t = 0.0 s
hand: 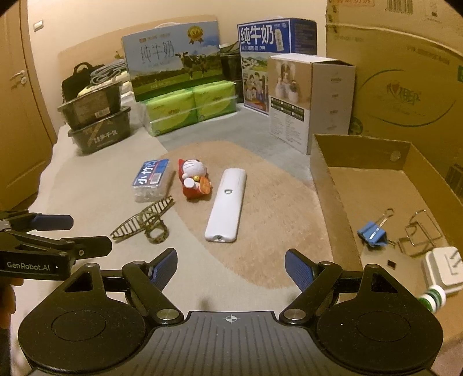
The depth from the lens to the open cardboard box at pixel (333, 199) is 9 in.
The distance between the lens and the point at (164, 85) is 20 in.
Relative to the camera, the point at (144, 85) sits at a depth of 19 in.
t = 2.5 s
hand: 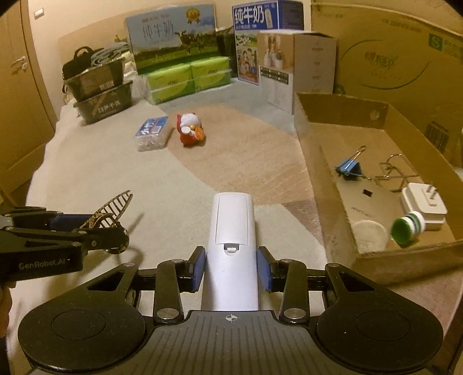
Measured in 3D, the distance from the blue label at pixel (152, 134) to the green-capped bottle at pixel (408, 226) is 15 in.
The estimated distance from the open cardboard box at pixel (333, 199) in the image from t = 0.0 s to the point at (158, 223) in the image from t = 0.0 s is 9 in.
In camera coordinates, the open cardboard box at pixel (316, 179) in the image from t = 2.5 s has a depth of 10 in.
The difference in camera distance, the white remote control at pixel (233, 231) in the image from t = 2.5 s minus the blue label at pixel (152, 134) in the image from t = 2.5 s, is -8 in.
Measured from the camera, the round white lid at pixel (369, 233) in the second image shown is 6 in away.
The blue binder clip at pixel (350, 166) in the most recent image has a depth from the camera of 10 in.
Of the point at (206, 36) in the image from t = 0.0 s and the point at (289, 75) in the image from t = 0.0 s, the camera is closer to the point at (289, 75) in the image from t = 0.0 s.
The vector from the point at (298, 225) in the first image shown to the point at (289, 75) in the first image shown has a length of 11 in.
